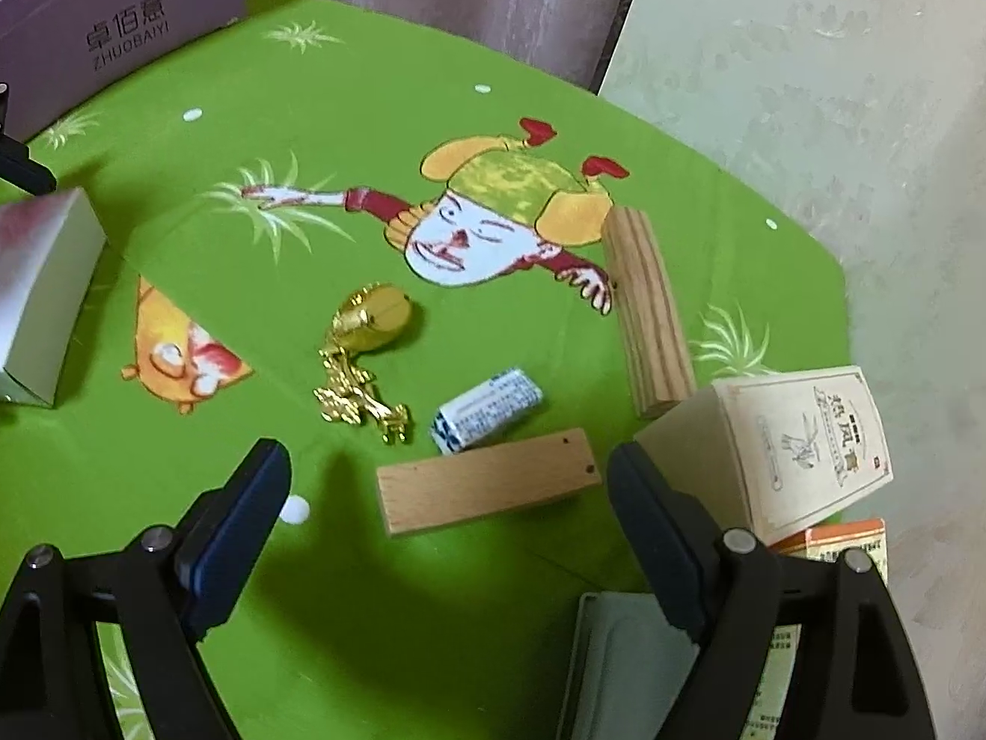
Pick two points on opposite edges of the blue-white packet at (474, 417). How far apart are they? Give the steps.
Actual size ≈ 3.5 cm
Endpoints: (433, 440), (535, 384)
Size in pixels = √((535 − 433)² + (440 − 384)²) = 116 px
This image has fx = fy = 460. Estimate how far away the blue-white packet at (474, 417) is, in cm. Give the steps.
Distance from the camera = focal length × actual size ÷ size in pixels = 460 × 3.5 ÷ 116 = 13.9 cm
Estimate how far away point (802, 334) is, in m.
0.189
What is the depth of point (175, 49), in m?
0.279
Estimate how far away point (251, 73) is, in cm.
24.8
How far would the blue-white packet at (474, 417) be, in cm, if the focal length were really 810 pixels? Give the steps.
Distance from the camera = focal length × actual size ÷ size in pixels = 810 × 3.5 ÷ 116 = 24.4 cm
